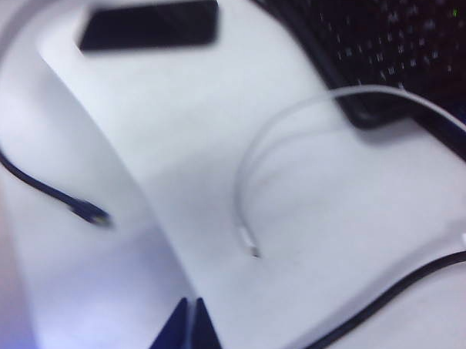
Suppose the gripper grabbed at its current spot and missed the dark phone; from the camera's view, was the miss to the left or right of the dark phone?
Right
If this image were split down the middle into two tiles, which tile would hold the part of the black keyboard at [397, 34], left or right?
Right
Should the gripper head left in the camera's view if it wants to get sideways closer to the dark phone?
Yes
